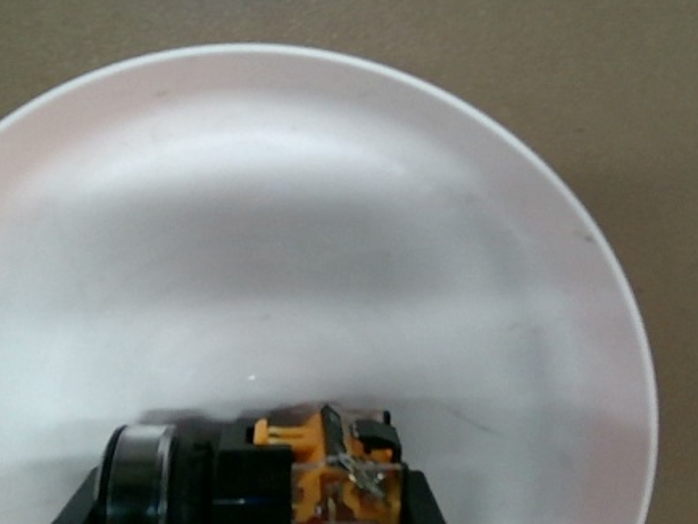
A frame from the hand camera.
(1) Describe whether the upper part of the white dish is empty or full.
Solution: The upper part of the white dish is empty.
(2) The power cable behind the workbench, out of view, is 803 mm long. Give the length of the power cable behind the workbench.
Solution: 803 mm
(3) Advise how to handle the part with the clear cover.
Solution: Grip it gently by its solid body.
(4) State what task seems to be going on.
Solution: The gripper seems to be picking up or placing a black and orange part at the dish.
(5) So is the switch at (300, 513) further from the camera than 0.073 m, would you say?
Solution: yes
